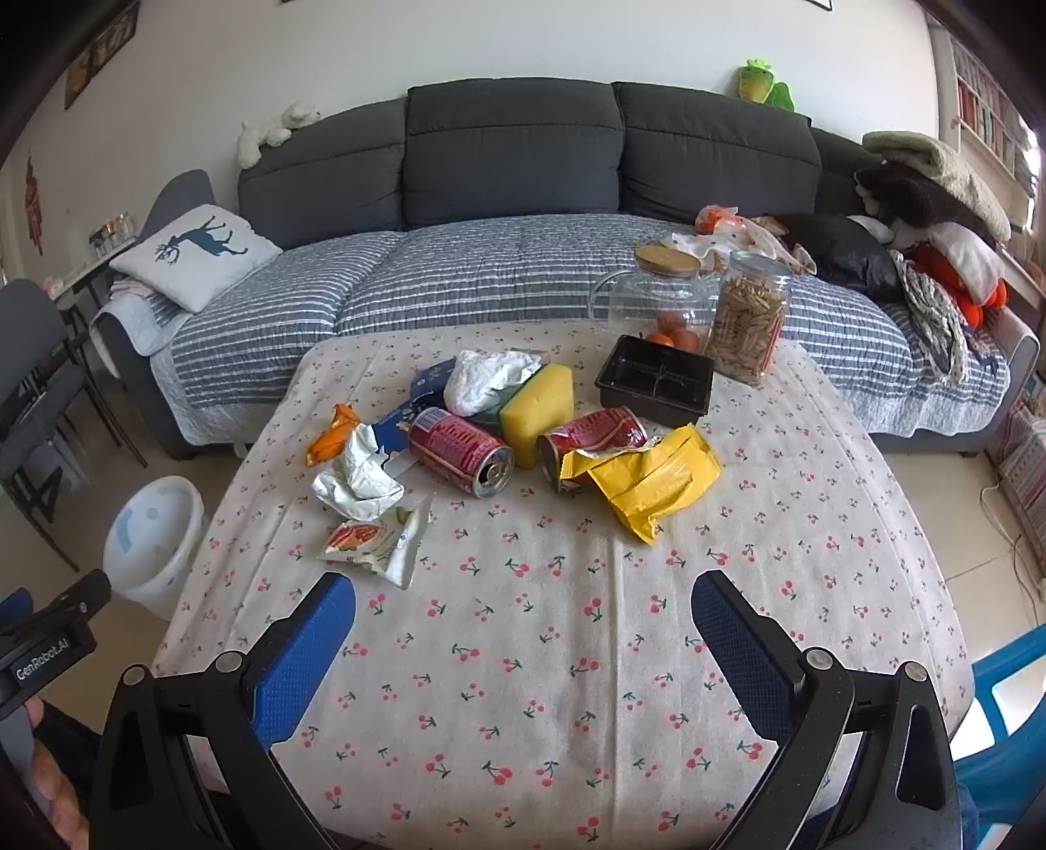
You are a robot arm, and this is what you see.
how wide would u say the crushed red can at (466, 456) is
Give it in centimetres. 5.0 centimetres.
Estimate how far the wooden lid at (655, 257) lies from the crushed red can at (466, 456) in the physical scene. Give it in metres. 0.325 metres.
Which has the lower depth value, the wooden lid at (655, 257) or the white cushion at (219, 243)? The wooden lid.
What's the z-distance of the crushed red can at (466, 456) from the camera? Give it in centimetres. 31.4 centimetres.
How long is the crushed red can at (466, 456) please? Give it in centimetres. 9.6 centimetres.
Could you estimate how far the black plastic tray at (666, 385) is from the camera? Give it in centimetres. 41.0 centimetres.
